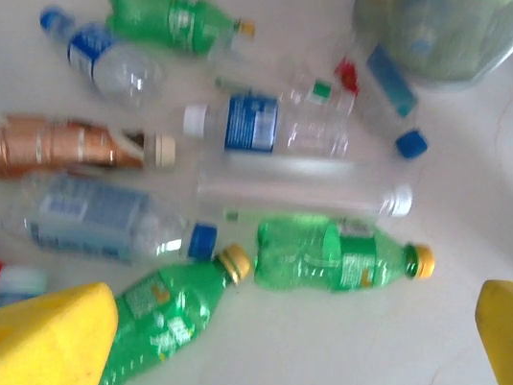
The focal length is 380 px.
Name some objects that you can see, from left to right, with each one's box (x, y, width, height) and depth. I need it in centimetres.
clear plastic bottle: [2, 174, 215, 89]; 28.9 cm
clear plastic bottle: [40, 7, 124, 101]; 35.9 cm
clear plastic bottle: [183, 94, 165, 63]; 35.2 cm
clear plastic bottle: [198, 151, 214, 72]; 32.4 cm
clear plastic bottle: [208, 36, 147, 81]; 39.2 cm
green plastic bottle: [255, 215, 179, 76]; 31.1 cm
clear plastic bottle: [329, 35, 99, 124]; 46.5 cm

